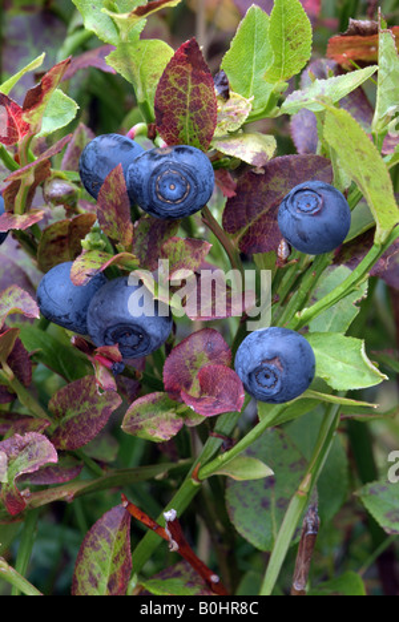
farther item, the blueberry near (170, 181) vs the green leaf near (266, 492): the green leaf
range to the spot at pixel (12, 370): 0.112 metres
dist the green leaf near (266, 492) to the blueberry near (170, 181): 0.048 metres
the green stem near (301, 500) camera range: 0.115 metres
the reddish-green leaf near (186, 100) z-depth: 0.100 metres
